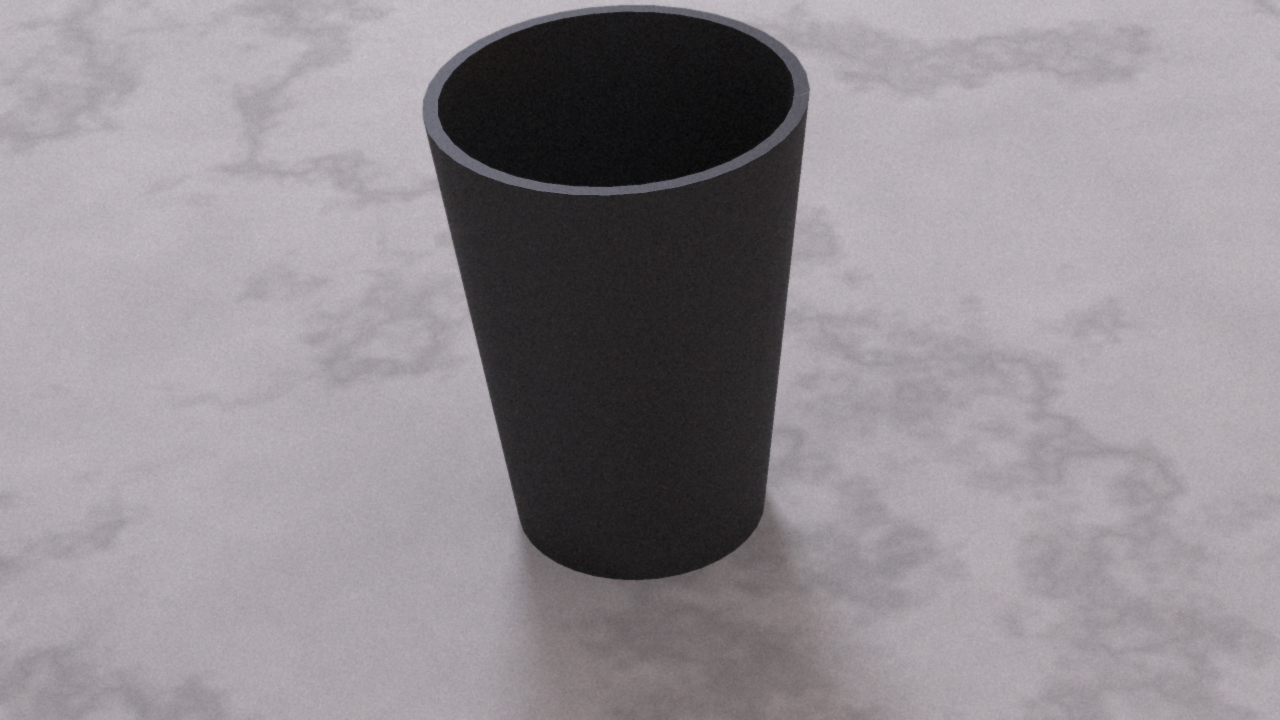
viewer distance to the cup located at (626, 278) (cm) = 54.7
lens-to-pixel (673, 565) distance (cm) = 59.9
pixel (561, 278) camera depth (cm) = 54.9
depth to pixel (1250, 501) (cm) = 61.2
pixel (771, 103) distance to camera (cm) = 58.2
pixel (731, 210) observed depth (cm) = 54.5
